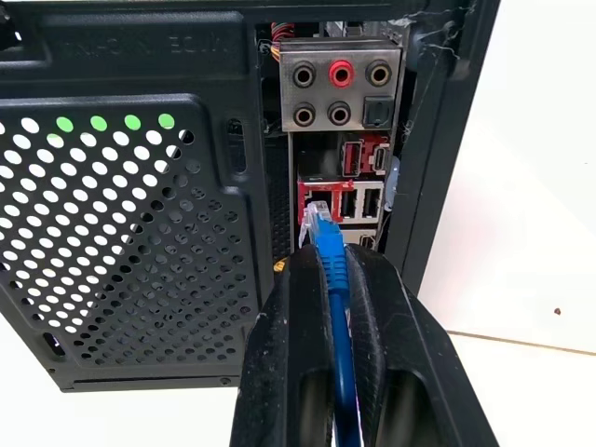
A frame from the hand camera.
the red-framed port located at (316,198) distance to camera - 13.8 centimetres
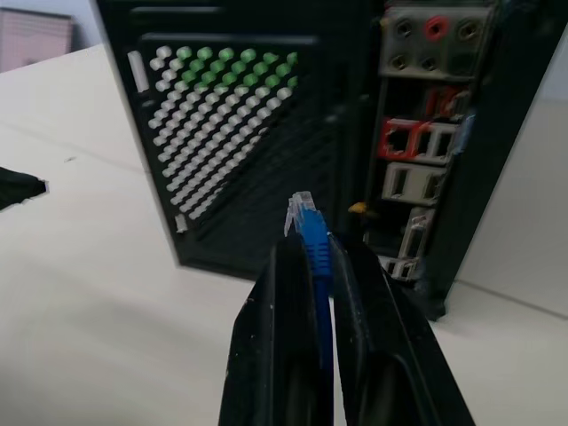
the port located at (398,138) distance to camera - 16.1 centimetres
